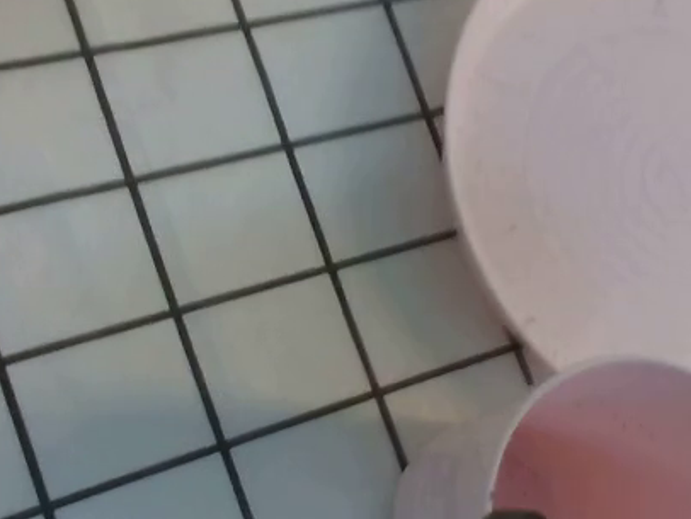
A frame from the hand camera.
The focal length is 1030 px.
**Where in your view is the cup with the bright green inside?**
Bottom right, but its inside is pink.

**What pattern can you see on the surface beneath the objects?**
A grid of dark lines

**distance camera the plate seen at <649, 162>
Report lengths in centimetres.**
34.3 cm.

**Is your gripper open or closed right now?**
I can't tell, because the gripper's jaws aren't clearly in view.

